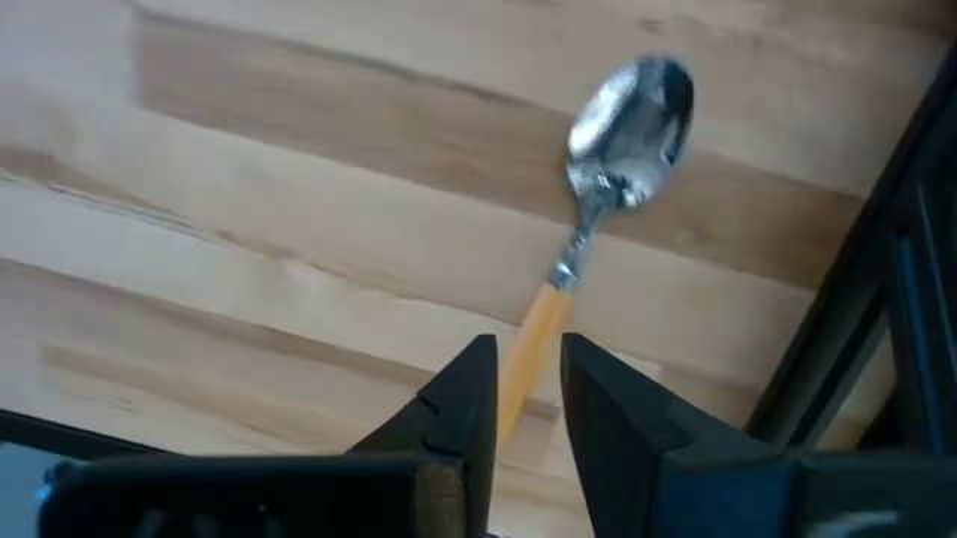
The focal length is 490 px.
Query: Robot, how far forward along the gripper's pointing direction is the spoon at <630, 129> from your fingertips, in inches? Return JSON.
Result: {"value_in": 3.8}
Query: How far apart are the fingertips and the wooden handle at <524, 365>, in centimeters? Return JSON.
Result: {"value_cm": 12.7}
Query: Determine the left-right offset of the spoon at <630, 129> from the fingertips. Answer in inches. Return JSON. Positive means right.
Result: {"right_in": 1.7}
